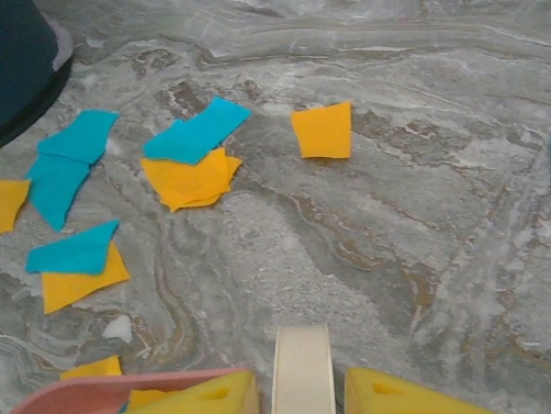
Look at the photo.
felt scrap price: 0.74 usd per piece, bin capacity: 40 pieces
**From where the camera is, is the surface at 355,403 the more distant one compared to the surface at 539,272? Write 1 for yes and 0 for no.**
0

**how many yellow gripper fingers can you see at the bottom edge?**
two of them

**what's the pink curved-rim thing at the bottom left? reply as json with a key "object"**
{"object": "pink container, possibly a tray or bowl"}

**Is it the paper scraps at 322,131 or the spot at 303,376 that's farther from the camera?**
Comparing how far the paper scraps at 322,131 and the spot at 303,376 are from the camera, the farther is the paper scraps.

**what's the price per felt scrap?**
it's 0.74 usd per piece.

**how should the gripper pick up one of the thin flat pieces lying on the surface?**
pinch it gently by a raised edge or corner so you only lift the one piece.

